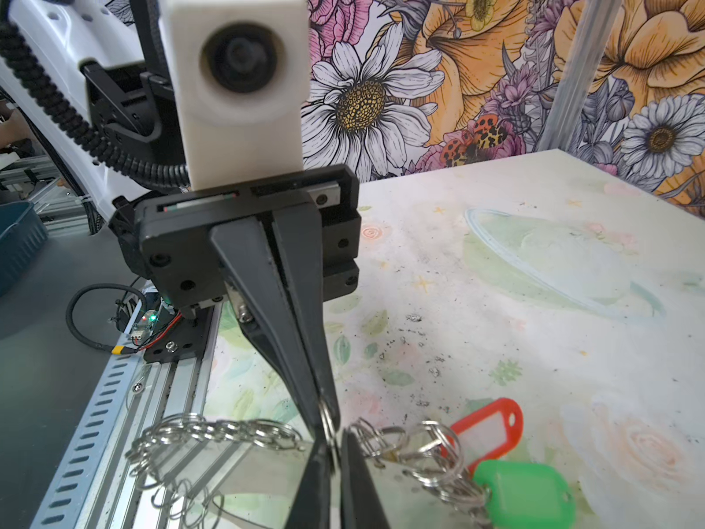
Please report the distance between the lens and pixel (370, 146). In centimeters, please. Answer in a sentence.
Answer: It's roughly 66.2 cm from the lens.
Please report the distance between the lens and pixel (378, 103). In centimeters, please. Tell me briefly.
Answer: Estimated at 61.9 cm.
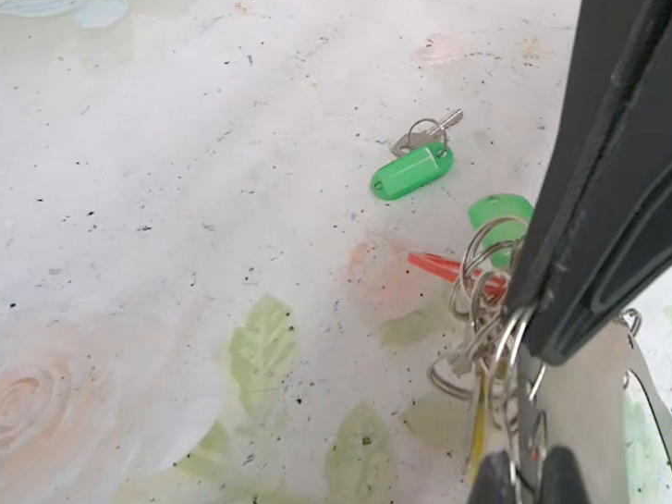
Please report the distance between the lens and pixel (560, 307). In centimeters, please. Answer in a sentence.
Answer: It's roughly 10.7 cm from the lens.
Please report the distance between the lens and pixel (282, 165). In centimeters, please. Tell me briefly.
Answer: Estimated at 37.7 cm.
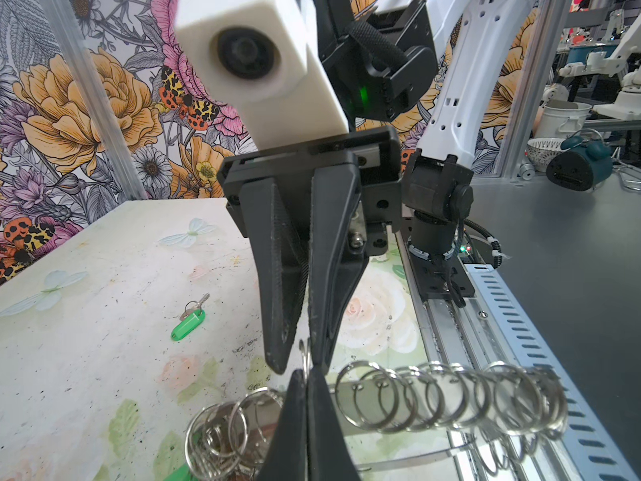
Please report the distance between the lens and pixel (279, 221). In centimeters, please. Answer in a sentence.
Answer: It's roughly 12.8 cm from the lens.
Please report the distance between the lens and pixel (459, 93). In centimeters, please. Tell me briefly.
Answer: Estimated at 34.3 cm.
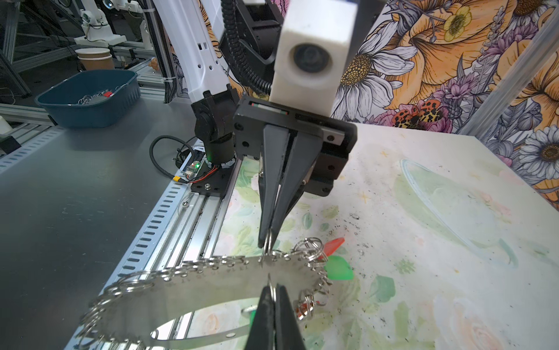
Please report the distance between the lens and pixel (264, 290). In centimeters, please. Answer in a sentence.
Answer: It's roughly 8.5 cm from the lens.
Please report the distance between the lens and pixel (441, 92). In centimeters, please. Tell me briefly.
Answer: Estimated at 60.8 cm.
